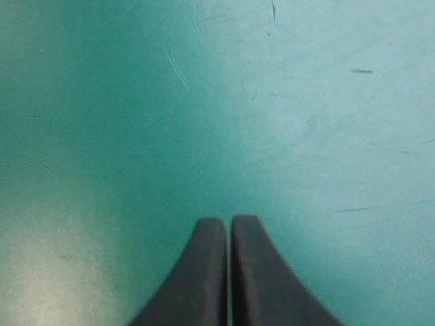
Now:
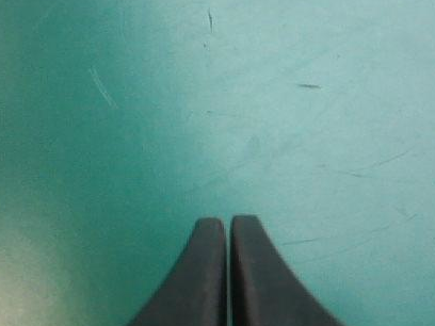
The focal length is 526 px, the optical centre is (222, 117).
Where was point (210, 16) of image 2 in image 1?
[273, 8]
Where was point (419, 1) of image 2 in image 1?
out of view
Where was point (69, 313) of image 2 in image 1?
[152, 263]
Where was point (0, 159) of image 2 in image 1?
[93, 132]
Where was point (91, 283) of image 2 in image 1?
[170, 239]
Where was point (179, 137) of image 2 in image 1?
[245, 116]
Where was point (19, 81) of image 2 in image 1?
[107, 65]
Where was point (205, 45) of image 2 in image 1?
[268, 34]
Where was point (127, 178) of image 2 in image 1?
[200, 151]
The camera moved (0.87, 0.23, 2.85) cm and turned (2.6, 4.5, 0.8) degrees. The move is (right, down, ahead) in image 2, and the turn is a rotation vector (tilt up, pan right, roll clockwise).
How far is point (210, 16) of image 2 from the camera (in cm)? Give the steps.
Same point in image 1: (273, 8)
Lens distortion: small
Without the rotation = (273, 8) rotated by (-2.6, -4.5, -0.8) degrees = (230, 33)
Shift in x = 230 − 210 = 20 px
Pixels from centre = 230 − 222 = 8 px
Depth = (focal length × move right − pixels from centre × move ahead) ÷ shift = (526 × 0.87 − 8 × 2.85) ÷ 20 = (457.62 − 22.8) ÷ 20 = 434.82 ÷ 20 = 21.7 cm
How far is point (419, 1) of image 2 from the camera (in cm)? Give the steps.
Same point in image 1: out of view, so can't triangulate
Depth ≈ 22.0 cm
